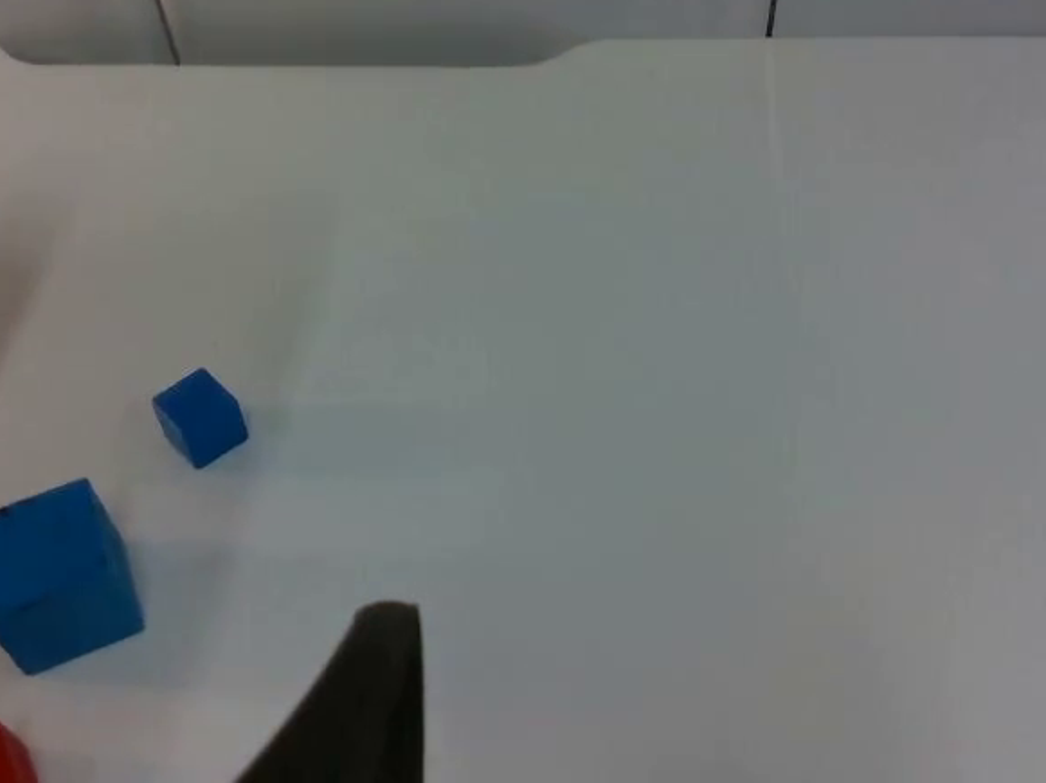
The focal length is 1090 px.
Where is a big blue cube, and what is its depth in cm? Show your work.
Location: (56, 594)
Opposite edges: (22, 501), (78, 653)
Size in the image = √((78 - 22)² + (653 - 501)²) = 162 px
Actual size ≈ 6.6 cm
Distance from the camera = focal length × actual size / size in the image = 1090 × 6.6 / 162 = 44.4 cm
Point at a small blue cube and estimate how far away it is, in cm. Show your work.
Location: (200, 413)
Opposite edges: (177, 381), (223, 453)
Size in the image = √((223 - 177)² + (453 - 381)²) = 85 px
Actual size ≈ 3.9 cm
Distance from the camera = focal length × actual size / size in the image = 1090 × 3.9 / 85 = 50.0 cm
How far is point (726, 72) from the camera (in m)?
0.69
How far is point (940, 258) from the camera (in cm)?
57.5
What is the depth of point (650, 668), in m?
0.44
